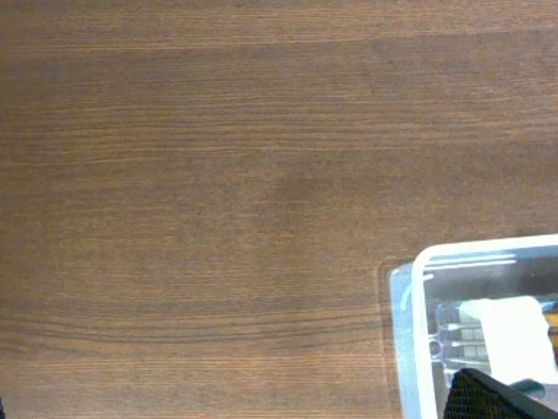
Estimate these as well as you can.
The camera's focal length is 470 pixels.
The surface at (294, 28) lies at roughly 45 cm from the camera.
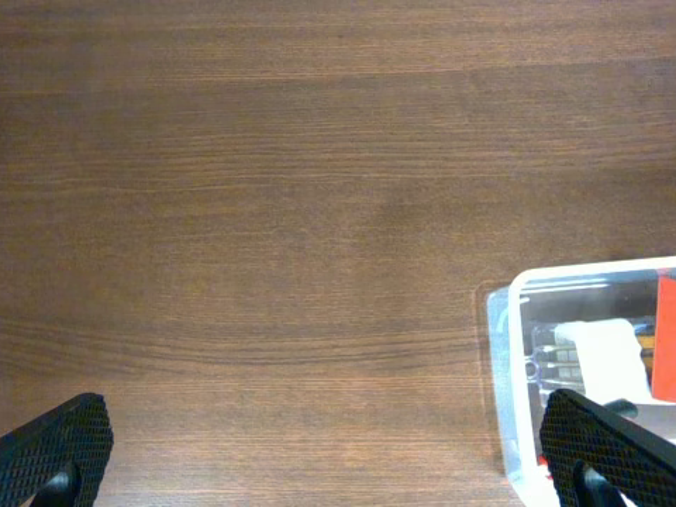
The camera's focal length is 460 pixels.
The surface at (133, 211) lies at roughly 43 cm from the camera.
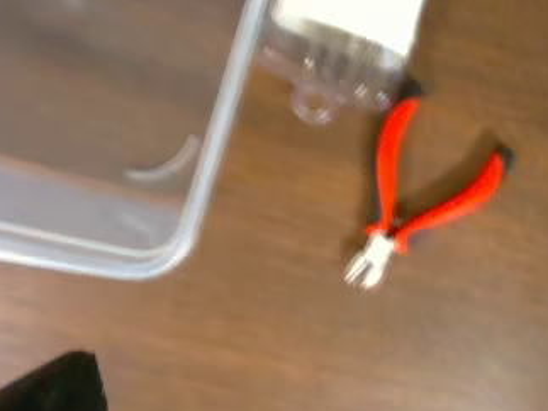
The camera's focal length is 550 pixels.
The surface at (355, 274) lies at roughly 30 cm from the camera.
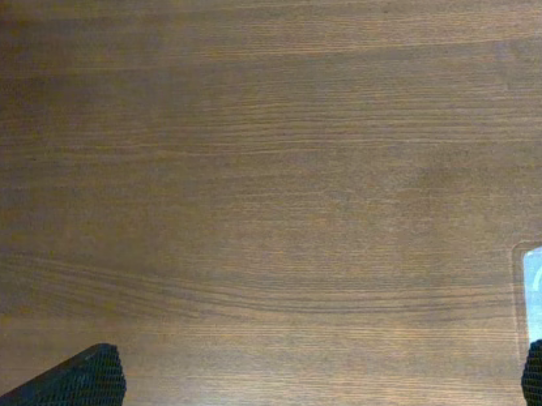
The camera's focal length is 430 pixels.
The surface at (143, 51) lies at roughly 52 cm from the camera.
